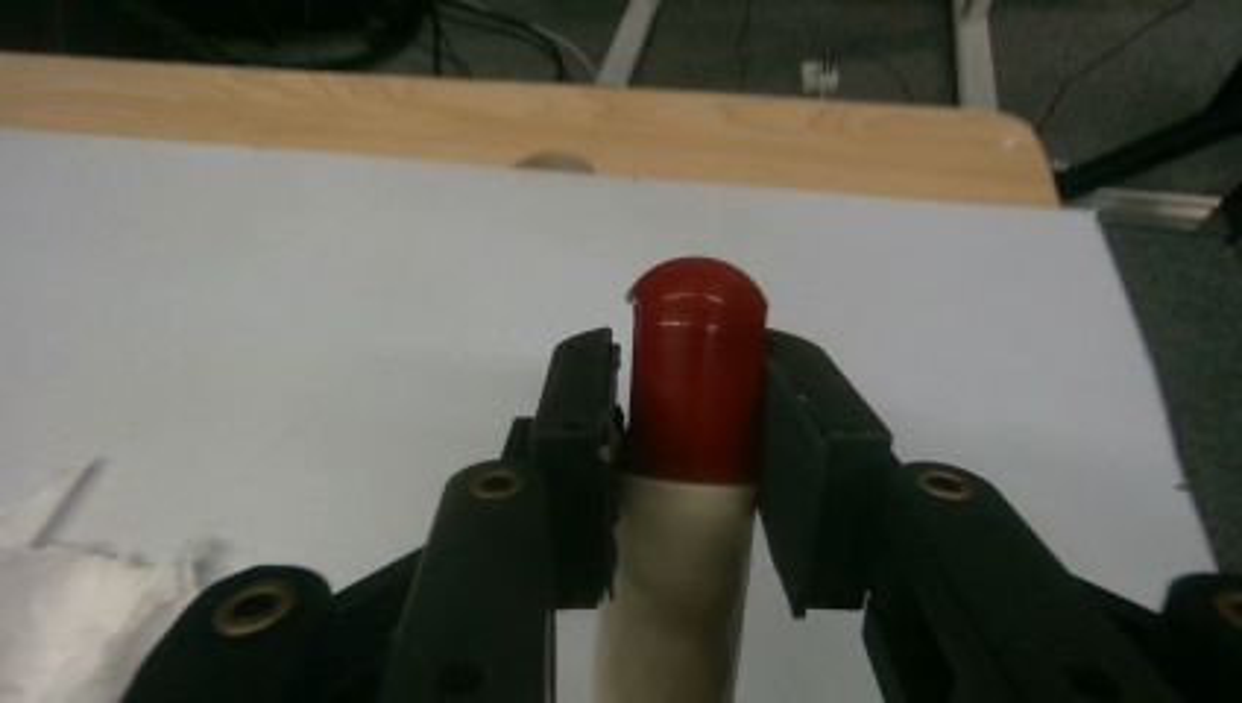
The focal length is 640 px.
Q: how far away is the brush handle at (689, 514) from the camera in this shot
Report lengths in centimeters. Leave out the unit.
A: 8.5
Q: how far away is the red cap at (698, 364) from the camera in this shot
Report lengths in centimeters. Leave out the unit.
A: 8.3
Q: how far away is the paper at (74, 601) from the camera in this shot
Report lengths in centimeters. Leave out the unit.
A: 20.1
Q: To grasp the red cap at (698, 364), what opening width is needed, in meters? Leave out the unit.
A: 0.018
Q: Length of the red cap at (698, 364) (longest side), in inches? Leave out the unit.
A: 1.2
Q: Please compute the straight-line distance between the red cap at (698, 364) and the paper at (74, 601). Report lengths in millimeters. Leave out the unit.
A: 232
